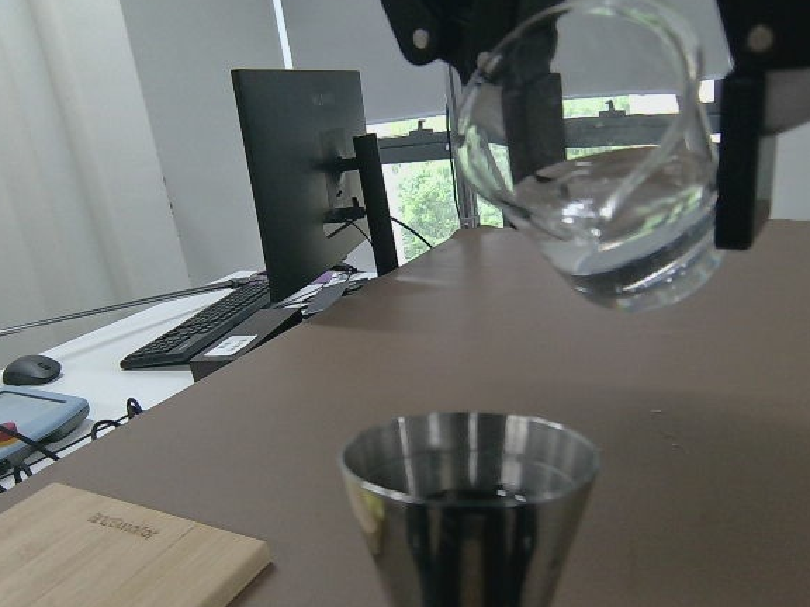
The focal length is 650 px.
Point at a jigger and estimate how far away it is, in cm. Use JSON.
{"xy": [470, 506], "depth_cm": 9.5}
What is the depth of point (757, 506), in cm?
42.7
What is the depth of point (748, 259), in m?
0.930
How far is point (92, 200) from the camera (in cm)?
239.7
